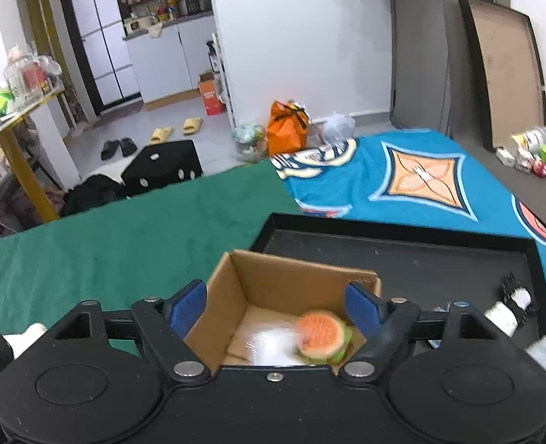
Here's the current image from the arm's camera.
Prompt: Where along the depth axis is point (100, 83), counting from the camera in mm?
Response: 2442

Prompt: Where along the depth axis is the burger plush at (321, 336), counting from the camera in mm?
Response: 262

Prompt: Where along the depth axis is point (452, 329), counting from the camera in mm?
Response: 69

